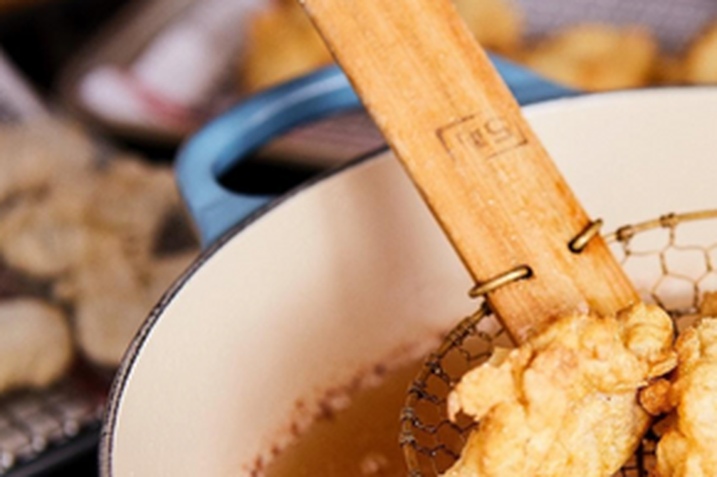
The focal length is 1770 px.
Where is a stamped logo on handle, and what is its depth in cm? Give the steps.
Position in the image: (480, 137)
Opposite edges: (438, 137), (525, 137)
Size in pixels = 525 - 438 = 87 px
Actual size ≈ 2.0 cm
Depth = focal length × actual size / size in pixels = 1770 × 2.0 / 87 = 40.7 cm
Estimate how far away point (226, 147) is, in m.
0.452
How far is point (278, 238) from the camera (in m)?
0.445
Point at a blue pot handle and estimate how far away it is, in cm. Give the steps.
Position in the image: (278, 122)
Opposite edges: (174, 171), (564, 87)
Size in pixels = √((564 - 174)² + (171 - 87)²) = 399 px
Actual size ≈ 10.3 cm
Depth = focal length × actual size / size in pixels = 1770 × 10.3 / 399 = 45.7 cm
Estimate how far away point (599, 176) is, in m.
0.490
